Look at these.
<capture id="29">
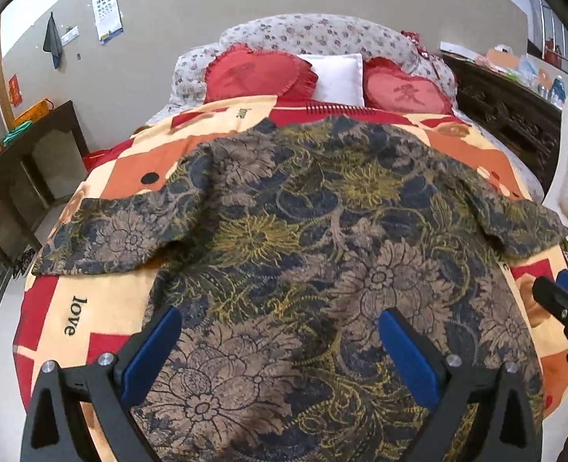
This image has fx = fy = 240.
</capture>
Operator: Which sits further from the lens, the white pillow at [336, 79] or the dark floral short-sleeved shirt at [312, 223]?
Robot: white pillow
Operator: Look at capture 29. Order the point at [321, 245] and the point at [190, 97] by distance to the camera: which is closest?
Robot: point at [321, 245]
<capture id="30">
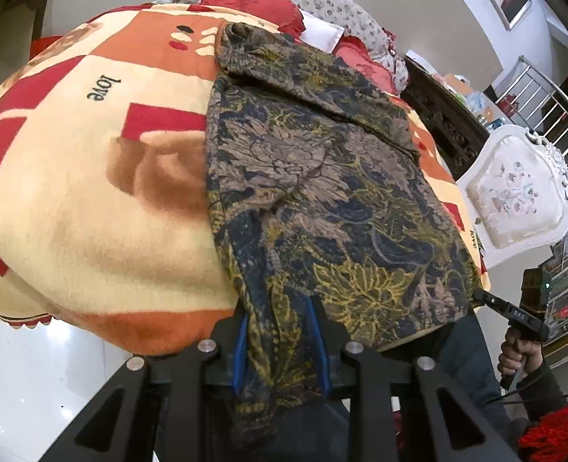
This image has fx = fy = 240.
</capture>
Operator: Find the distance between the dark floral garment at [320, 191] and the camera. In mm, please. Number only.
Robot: 206
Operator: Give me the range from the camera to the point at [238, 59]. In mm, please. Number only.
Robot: 287
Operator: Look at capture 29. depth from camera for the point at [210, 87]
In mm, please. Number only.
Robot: 747
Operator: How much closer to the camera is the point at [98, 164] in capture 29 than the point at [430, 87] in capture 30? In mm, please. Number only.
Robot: 685
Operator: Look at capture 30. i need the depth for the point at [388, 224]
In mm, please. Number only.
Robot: 227
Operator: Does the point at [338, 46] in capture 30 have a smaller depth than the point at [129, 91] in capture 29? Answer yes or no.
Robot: Yes.
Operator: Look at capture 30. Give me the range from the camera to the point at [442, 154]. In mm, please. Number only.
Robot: 1085
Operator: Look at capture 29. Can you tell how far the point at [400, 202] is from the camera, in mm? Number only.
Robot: 290
